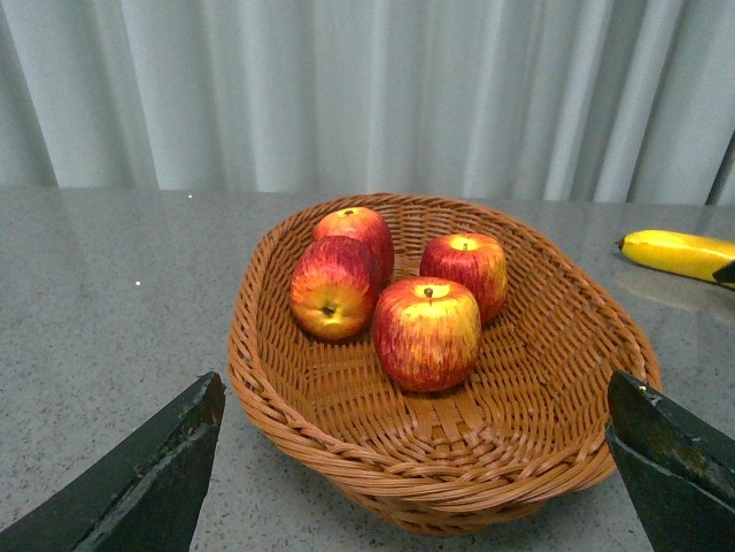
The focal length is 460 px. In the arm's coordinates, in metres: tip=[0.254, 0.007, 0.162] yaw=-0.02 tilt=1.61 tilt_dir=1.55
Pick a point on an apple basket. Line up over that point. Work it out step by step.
Apple basket: pixel (496, 470)
Where the gripper would land: below the picture
Gap right in the picture ≈ 0.043 m
Gap up in the picture ≈ 0.044 m
Picture right, in the arm's axes = (cos(yaw), sin(yaw)) = (cos(-0.02), sin(-0.02)) = (1.000, -0.020)
Picture up, in the arm's axes = (-sin(yaw), cos(yaw)) = (0.020, 1.000)
Move = gap right · picture right + gap up · picture up = 0.043 · (1.000, -0.020) + 0.044 · (0.020, 1.000) = (0.044, 0.043) m
Goal = tip + move = (0.254, 0.007) + (0.044, 0.043) = (0.298, 0.050) m
Length of the move = √(0.044² + 0.043²) = 0.062 m
Lined up before the move (within 0.02 m)? 0.062 ≥ 0.02, so no
